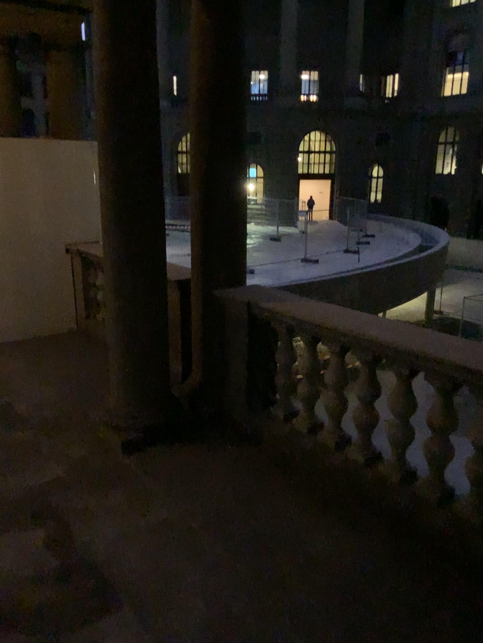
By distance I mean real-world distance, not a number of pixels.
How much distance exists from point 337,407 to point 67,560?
1.61 m

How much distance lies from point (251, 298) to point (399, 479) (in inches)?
55.1

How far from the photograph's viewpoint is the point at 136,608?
2.25m

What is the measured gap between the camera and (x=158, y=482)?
3.16m

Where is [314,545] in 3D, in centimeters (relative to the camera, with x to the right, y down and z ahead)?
(36, 114, 263)

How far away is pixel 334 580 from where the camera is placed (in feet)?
7.87

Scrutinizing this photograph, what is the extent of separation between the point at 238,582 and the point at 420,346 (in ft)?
4.43

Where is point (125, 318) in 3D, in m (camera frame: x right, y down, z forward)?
(-0.74, 0.03, 3.44)

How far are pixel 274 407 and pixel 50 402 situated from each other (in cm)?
185

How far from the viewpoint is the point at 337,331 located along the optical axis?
2.91 metres

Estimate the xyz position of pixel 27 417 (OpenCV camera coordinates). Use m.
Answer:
(-1.59, 0.77, 3.98)

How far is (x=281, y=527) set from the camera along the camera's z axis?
276 centimetres

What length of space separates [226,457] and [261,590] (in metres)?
1.14

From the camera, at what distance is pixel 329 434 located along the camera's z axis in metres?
3.14

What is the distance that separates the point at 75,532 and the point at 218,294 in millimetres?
1786

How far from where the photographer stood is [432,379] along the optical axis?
2.51m

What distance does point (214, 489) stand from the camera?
3.09m

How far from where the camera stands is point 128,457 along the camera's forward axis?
343 cm
